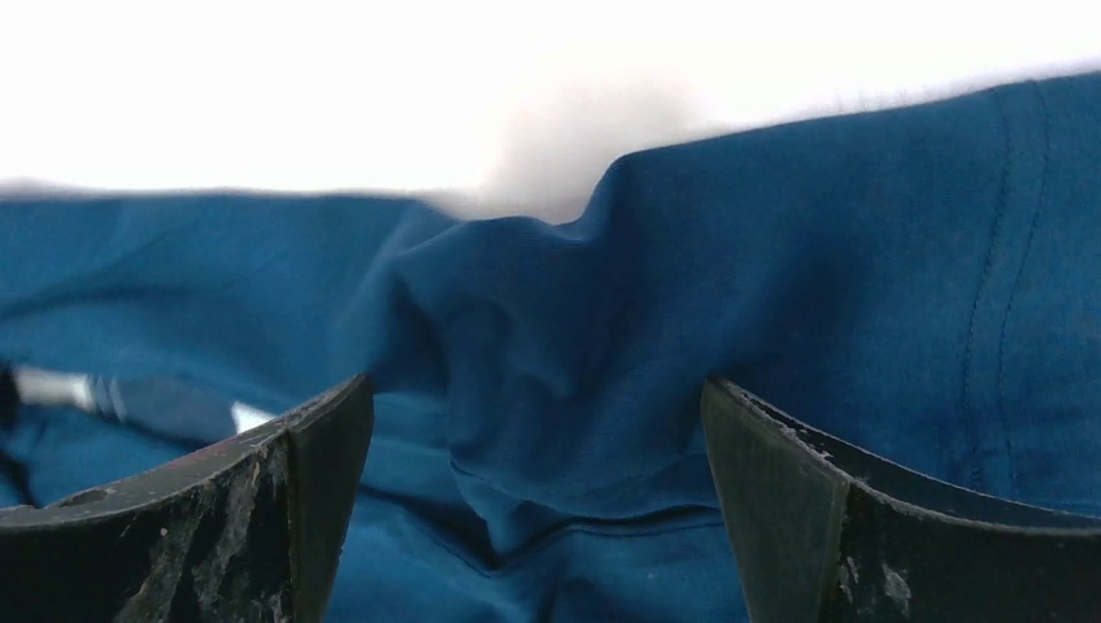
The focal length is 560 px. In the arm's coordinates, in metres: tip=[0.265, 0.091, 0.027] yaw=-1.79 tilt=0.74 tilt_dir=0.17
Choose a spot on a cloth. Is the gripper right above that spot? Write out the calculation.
Cloth: pixel (847, 260)
Where the gripper would land: (536, 392)
Gap right in the picture ~ 0.073 m
Gap up in the picture ~ 0.037 m
Picture right, in the arm's axes = (cos(yaw), sin(yaw)) = (cos(-1.79), sin(-1.79)) = (-0.217, -0.976)
Picture up, in the arm's axes = (-sin(yaw), cos(yaw)) = (0.976, -0.217)
Move = gap right * picture right + gap up * picture up = 0.073 * (-0.217, -0.976) + 0.037 * (0.976, -0.217) = (0.020, -0.079) m
Target = tip + move = (0.265, 0.091) + (0.020, -0.079) = (0.285, 0.012) m
Distance to move = sqrt(0.020**2 + (-0.079)**2) = 0.081 m
Lined up (within 0.02 m)? 0.081 >= 0.02, so no
